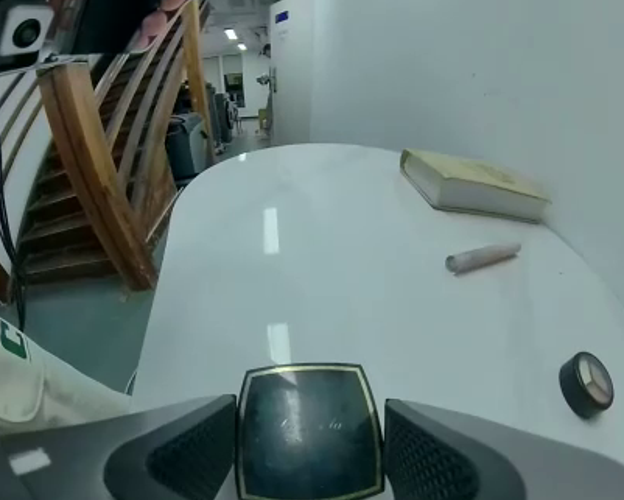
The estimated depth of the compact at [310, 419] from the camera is 8 centimetres.
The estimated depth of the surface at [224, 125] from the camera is 345 centimetres.
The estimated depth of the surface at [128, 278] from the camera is 113 centimetres.
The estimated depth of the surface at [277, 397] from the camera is 9 centimetres.
